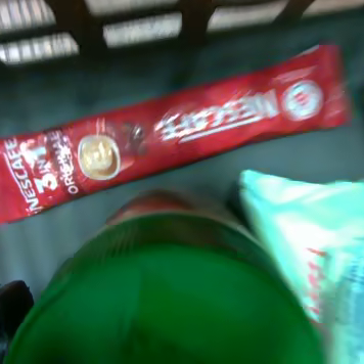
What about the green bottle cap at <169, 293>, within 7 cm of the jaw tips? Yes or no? yes
